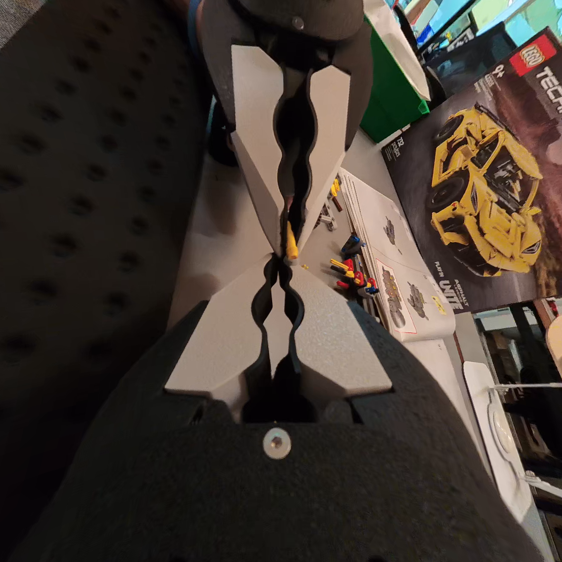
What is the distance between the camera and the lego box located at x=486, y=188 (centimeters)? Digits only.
39.3
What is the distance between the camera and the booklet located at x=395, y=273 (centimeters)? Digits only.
34.7
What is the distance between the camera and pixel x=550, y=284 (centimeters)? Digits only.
34.1
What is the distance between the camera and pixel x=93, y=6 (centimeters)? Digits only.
14.8
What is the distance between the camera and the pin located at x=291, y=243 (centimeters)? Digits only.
12.2
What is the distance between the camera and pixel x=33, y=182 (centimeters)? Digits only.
10.1
